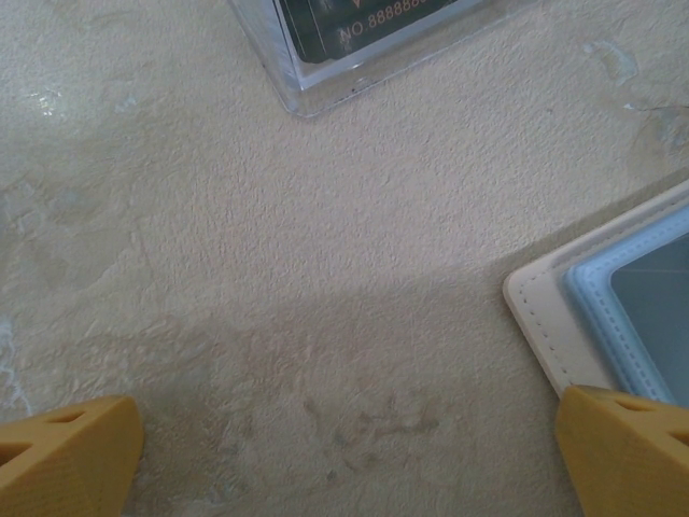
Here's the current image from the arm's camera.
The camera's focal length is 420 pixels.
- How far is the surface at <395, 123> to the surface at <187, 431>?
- I'd say 9.0 cm.
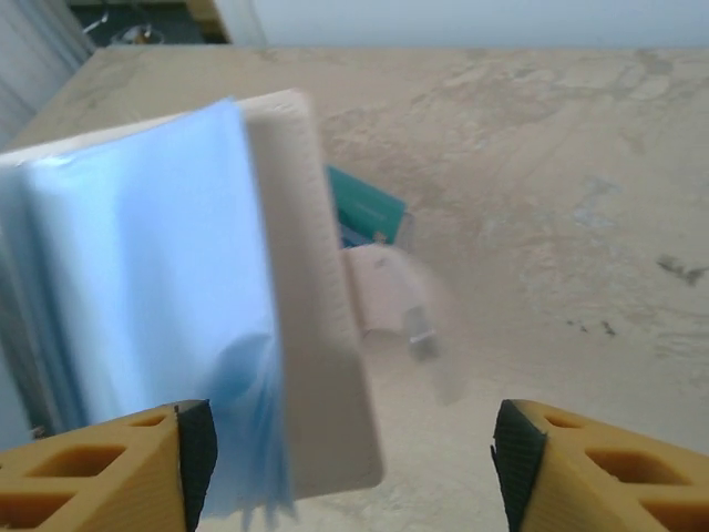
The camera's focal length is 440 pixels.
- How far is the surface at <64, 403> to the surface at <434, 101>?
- I'd say 45.0 cm.
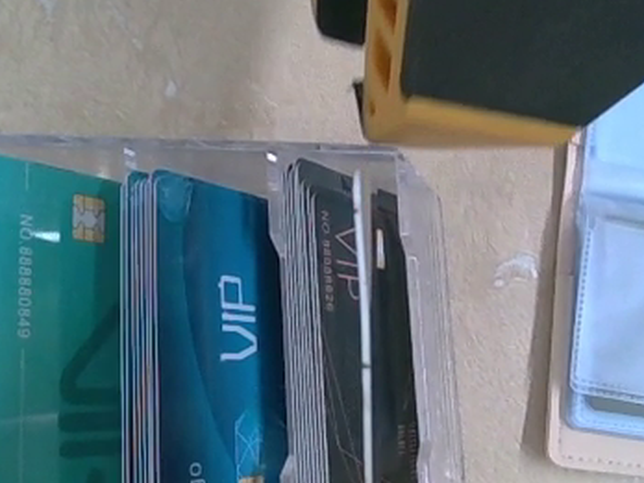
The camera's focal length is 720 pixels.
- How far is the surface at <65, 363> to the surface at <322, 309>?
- I'd say 5.8 cm.
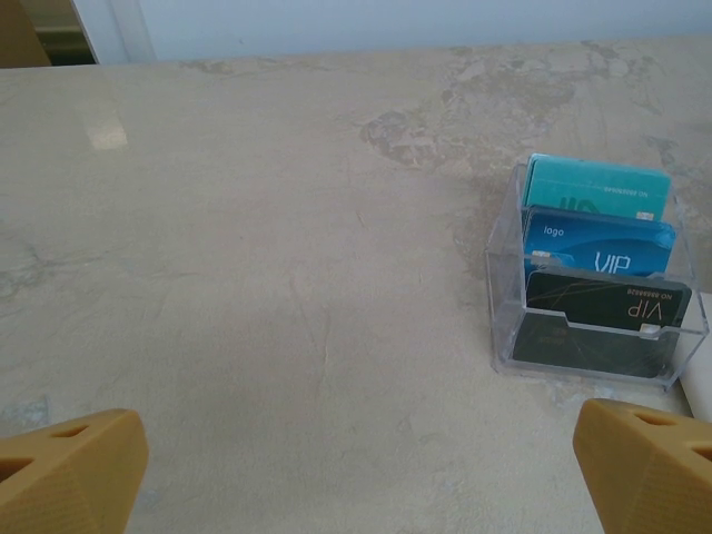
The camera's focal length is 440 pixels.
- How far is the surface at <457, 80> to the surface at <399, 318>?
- I'd say 29.7 cm.
